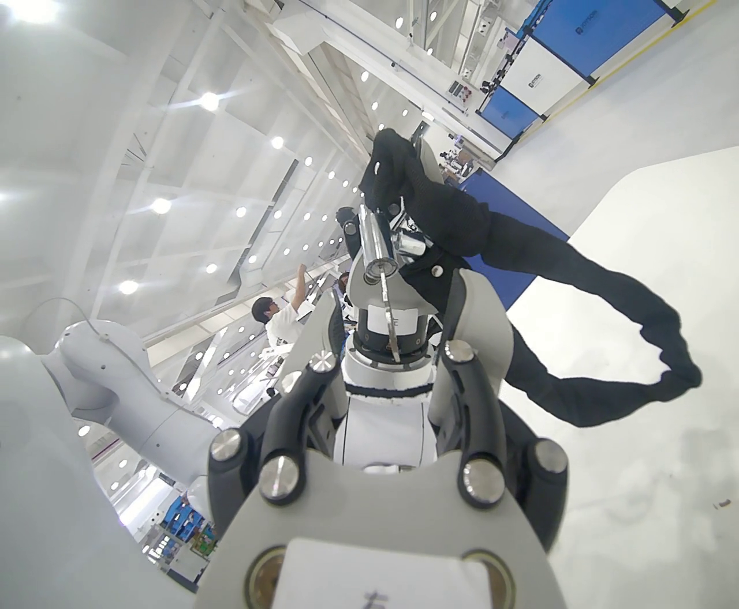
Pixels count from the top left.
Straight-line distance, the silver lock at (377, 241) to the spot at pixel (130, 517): 20.6 feet.
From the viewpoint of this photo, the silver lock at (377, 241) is 0.5 feet away.
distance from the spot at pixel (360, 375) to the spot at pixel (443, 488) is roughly 0.5 feet
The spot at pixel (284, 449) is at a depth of 0.2 feet.
